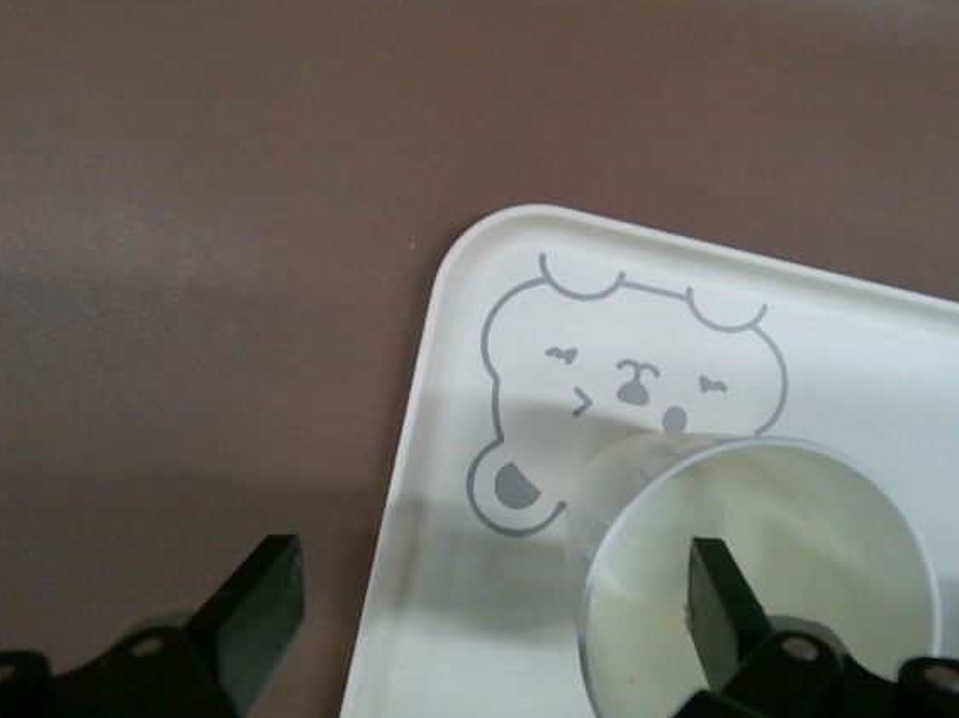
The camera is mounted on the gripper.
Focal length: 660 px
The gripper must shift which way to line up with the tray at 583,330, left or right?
right

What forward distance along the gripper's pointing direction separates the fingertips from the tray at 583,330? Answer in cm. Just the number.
5.3

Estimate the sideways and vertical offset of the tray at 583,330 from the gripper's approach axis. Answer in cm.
right: 2.5, then up: 5.6

